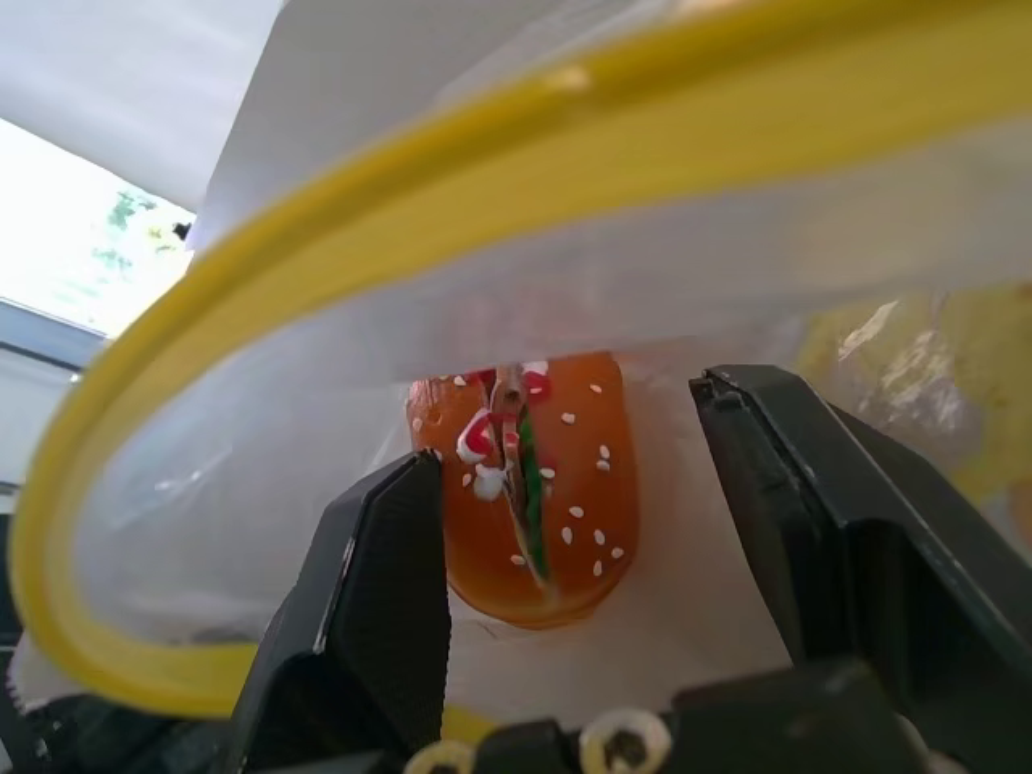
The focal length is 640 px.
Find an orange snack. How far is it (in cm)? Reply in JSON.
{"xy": [532, 436], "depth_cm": 10.1}
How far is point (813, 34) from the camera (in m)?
0.095
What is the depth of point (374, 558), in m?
0.076
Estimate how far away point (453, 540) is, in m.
0.107
